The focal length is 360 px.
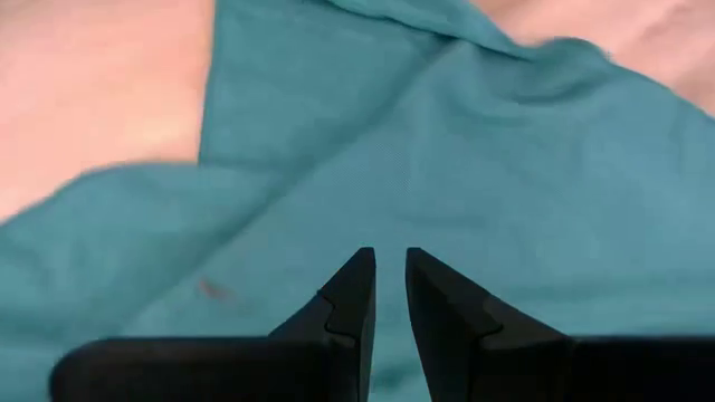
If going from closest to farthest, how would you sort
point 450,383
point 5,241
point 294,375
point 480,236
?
1. point 294,375
2. point 450,383
3. point 5,241
4. point 480,236

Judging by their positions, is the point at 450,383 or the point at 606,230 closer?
the point at 450,383

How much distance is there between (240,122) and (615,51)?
0.953ft

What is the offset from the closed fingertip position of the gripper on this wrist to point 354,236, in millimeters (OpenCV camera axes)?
(-13, -1, 101)

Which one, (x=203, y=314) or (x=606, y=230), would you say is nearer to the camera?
(x=203, y=314)

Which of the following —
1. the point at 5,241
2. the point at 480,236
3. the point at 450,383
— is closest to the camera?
the point at 450,383

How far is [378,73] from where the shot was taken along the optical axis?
0.227m

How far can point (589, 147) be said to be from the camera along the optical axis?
26.4 centimetres

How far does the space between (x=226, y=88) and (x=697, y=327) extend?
372mm

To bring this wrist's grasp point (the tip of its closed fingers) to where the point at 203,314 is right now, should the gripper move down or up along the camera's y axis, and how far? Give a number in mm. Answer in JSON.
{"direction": "down", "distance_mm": 37}

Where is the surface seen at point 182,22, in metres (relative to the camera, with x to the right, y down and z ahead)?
(-0.098, -0.101, 0.198)

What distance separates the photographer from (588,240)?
25.4cm

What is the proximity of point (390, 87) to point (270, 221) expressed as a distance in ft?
0.365

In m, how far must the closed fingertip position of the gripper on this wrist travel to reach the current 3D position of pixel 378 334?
0.112

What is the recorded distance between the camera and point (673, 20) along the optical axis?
0.306 meters

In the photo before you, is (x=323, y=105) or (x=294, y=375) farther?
(x=323, y=105)

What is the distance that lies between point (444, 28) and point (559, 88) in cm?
9.8

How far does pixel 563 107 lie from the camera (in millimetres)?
262

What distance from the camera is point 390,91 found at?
0.227 metres

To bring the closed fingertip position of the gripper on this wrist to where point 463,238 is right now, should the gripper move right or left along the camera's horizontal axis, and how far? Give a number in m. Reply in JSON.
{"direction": "right", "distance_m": 0.055}

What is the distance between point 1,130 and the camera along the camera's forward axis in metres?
0.171

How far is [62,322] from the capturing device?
0.168m

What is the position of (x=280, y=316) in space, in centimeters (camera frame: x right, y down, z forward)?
(-4.3, 6.0, 19.5)

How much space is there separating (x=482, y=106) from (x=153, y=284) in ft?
0.733

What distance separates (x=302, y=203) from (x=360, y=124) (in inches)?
2.36

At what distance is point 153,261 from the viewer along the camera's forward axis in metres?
0.182

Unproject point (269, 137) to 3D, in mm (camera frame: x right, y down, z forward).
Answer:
(-51, -38, 205)
